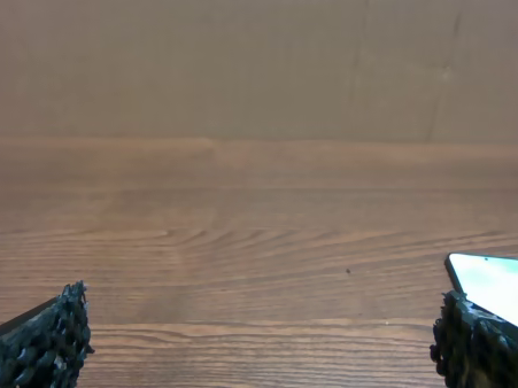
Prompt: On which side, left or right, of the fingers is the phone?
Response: right

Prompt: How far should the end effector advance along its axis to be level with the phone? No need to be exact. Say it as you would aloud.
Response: one hundred eighty-eight millimetres

